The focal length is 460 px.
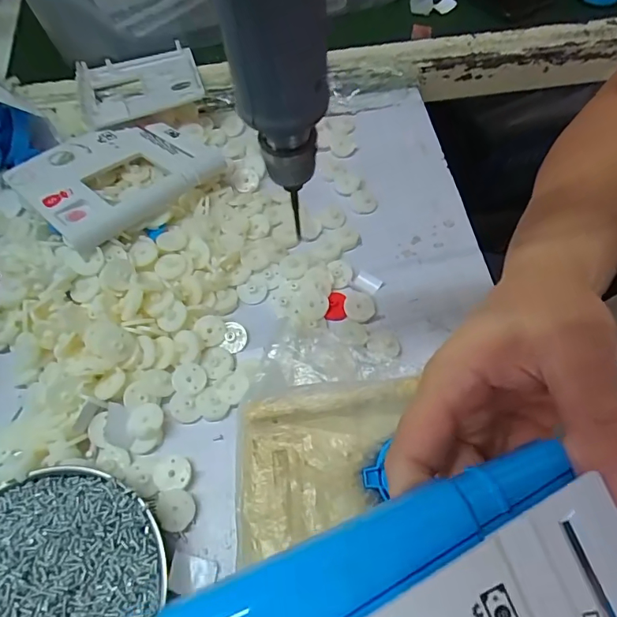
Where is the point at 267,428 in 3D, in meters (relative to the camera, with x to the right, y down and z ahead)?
(-0.025, 0.073, 0.278)

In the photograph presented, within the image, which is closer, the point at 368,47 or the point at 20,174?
the point at 20,174

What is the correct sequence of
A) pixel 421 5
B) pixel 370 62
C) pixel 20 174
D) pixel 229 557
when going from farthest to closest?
pixel 421 5, pixel 370 62, pixel 20 174, pixel 229 557

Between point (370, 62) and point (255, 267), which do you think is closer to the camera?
point (255, 267)

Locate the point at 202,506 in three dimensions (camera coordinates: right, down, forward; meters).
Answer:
(-0.066, 0.123, 0.284)

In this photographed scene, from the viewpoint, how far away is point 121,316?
0.33m

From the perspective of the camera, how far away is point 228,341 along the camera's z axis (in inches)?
13.05

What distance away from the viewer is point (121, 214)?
34.8 centimetres

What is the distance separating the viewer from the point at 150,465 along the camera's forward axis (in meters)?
0.29

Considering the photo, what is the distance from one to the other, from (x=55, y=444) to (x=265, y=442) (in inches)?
5.20

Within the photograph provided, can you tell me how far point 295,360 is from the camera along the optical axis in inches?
11.97

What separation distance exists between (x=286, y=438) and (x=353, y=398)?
1.86 inches

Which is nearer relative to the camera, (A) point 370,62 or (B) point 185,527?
(B) point 185,527

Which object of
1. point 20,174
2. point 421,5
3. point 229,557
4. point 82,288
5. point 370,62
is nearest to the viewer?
point 229,557

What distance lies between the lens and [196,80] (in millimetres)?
446

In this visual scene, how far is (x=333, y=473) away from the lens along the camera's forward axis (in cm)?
26.5

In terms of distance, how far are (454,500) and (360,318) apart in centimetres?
19.5

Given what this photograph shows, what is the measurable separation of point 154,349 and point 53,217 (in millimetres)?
125

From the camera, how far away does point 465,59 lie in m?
0.48

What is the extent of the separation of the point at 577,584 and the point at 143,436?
9.67 inches

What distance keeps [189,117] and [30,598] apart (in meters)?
0.40

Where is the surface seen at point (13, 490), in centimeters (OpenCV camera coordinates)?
(-17.3, 10.7, 26.9)

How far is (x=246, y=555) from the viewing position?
0.25m
